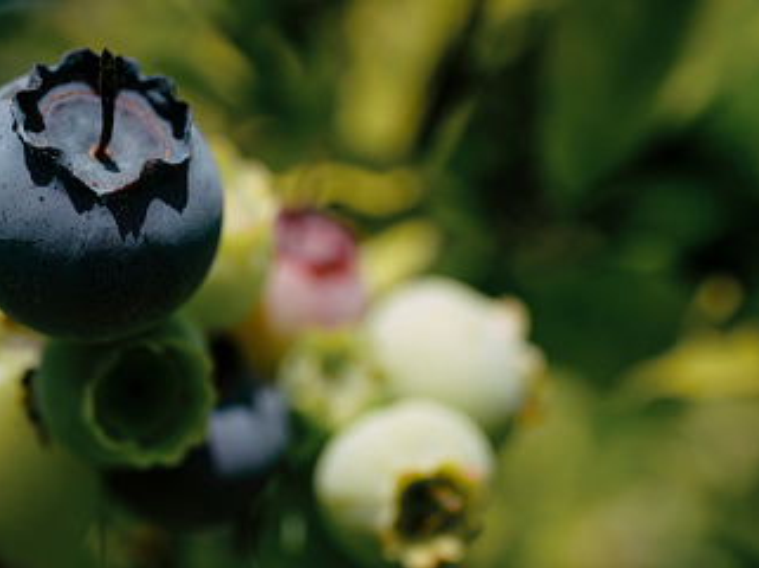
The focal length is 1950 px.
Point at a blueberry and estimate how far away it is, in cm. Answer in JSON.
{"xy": [83, 197], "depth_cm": 9.4}
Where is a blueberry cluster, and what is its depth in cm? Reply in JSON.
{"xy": [159, 341], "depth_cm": 10.3}
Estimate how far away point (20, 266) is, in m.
0.095
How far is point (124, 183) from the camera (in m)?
0.094
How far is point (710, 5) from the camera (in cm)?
14.3
